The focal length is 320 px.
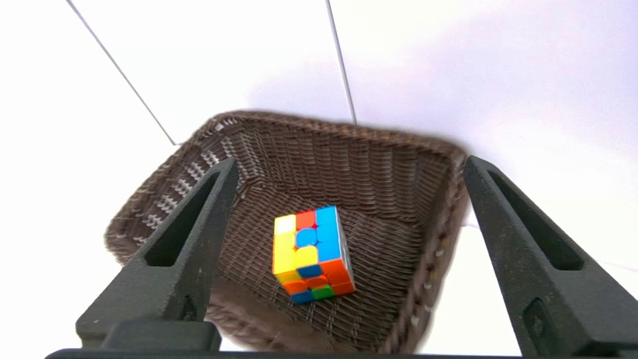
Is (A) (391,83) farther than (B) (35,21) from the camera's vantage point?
No

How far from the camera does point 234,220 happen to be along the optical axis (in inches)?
15.91

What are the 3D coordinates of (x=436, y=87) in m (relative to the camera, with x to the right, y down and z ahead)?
(0.087, -0.071, 0.244)

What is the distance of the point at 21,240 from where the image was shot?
1.444ft

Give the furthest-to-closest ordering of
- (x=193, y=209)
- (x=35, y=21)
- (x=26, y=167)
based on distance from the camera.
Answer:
(x=26, y=167), (x=35, y=21), (x=193, y=209)

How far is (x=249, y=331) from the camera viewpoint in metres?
0.207

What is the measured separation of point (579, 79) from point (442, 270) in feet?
0.462

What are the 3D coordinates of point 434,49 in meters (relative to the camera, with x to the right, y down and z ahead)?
(0.079, -0.093, 0.226)

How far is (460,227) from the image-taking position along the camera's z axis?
0.216 meters

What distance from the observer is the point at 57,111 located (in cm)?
43.4

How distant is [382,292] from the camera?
294 millimetres

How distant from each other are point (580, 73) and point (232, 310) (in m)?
0.262

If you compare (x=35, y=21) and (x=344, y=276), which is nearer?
(x=344, y=276)

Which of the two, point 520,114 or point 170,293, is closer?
point 170,293

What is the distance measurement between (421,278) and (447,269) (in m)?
0.019

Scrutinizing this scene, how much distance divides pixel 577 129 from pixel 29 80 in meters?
0.574

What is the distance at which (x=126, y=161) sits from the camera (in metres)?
0.532

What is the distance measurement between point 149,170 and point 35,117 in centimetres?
16.4

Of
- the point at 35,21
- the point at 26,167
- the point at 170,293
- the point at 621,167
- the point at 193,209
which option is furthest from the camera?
the point at 26,167

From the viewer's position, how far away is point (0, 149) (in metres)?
0.398

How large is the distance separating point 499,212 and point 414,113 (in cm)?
18.8

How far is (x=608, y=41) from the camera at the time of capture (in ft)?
0.568

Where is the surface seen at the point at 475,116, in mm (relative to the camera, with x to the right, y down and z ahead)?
(116, -49, 243)
